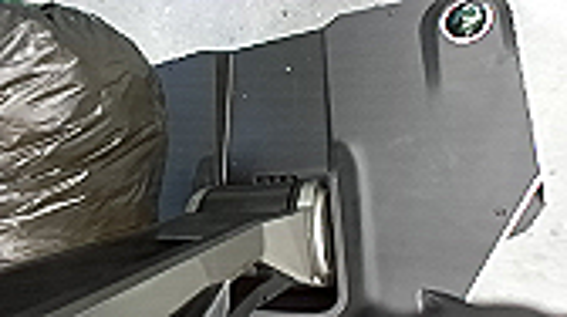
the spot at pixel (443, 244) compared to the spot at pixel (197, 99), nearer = The spot at pixel (443, 244)
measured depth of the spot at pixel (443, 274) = 14.7 inches
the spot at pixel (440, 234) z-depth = 14.9 inches
